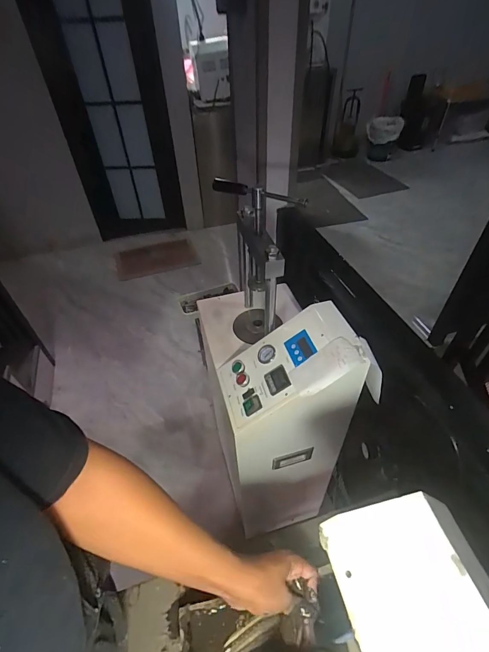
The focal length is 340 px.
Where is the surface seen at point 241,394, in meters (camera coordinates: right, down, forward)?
(-0.007, 0.149, 0.737)

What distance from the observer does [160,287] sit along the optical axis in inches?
83.60

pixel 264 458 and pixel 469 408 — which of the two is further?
pixel 264 458

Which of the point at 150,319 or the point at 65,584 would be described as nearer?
the point at 65,584

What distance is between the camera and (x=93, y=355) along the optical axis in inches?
69.02

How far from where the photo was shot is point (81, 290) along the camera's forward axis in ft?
6.950

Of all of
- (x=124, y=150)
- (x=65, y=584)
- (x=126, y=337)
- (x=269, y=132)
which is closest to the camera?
(x=65, y=584)

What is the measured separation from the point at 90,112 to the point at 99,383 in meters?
1.611

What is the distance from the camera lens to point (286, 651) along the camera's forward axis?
493 mm

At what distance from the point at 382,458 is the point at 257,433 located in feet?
0.921

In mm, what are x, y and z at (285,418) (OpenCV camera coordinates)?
(86, 192, 709)

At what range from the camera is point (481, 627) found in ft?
0.906

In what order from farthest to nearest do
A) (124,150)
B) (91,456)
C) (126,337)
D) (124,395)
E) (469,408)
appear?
1. (124,150)
2. (126,337)
3. (124,395)
4. (469,408)
5. (91,456)

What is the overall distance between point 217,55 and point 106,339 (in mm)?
1508

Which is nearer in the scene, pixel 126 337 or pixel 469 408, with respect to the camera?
pixel 469 408

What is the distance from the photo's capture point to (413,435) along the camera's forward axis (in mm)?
672

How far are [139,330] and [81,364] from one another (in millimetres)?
350

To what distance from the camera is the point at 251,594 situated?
0.426 meters

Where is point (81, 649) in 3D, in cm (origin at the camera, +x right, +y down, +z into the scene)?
(-14.1, 27.9, 29.4)

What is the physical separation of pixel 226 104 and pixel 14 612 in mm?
2110

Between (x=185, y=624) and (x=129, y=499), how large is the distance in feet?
0.845

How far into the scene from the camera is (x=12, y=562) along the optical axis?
0.258 meters

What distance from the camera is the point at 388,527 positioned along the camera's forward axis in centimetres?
33.1
